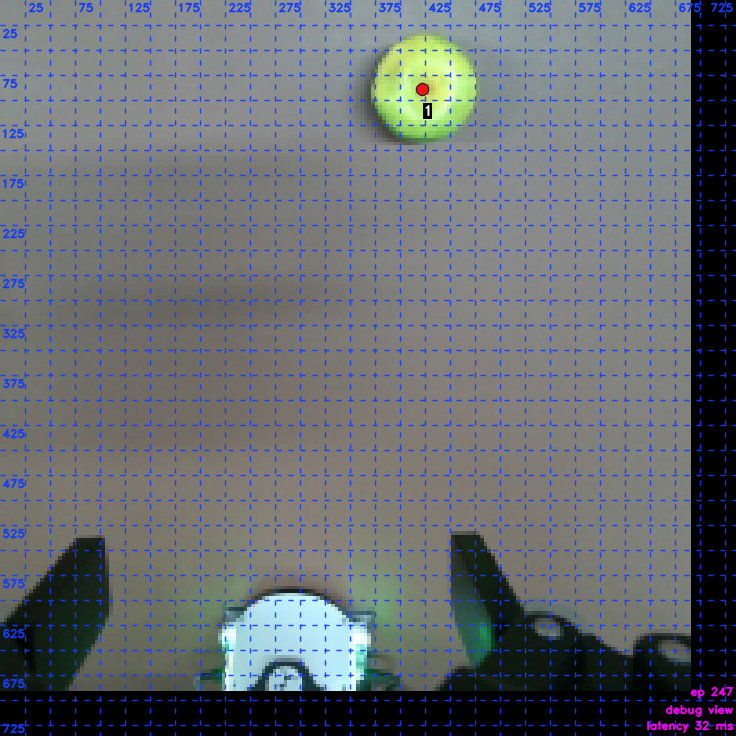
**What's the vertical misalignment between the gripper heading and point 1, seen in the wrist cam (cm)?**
up: 21.0 cm

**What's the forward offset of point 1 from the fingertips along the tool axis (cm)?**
29.9 cm

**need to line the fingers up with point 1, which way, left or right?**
right

